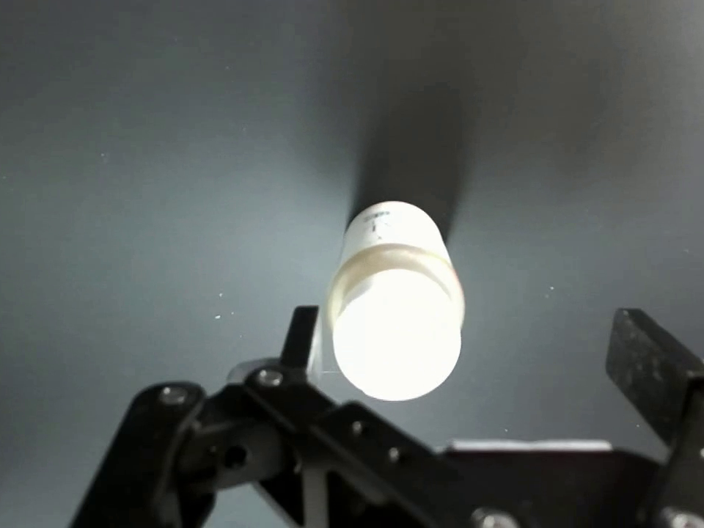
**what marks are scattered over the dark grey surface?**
tiny white specks

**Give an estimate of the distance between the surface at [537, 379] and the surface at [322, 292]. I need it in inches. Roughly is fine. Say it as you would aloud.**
Five inches.

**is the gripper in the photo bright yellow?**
no, the gripper is black.

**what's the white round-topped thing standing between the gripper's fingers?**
a bottle with a white cap

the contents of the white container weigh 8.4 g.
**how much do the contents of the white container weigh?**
8.4 g

